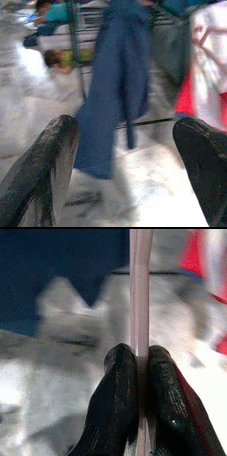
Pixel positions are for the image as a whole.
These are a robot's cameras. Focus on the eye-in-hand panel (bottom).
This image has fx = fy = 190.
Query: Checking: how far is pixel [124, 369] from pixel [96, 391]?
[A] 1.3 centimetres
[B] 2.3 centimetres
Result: A
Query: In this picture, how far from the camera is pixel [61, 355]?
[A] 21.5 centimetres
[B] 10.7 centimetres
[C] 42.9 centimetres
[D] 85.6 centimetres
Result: D
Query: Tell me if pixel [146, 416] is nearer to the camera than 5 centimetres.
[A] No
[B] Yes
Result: A
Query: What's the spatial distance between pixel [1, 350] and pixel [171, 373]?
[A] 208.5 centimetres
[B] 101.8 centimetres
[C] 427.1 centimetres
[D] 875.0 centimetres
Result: B
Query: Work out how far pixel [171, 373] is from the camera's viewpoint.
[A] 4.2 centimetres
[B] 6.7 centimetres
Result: B
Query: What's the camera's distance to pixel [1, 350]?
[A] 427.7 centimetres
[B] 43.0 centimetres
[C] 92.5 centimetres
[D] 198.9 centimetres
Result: C
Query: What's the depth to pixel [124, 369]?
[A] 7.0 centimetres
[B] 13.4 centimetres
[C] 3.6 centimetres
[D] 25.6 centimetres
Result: A
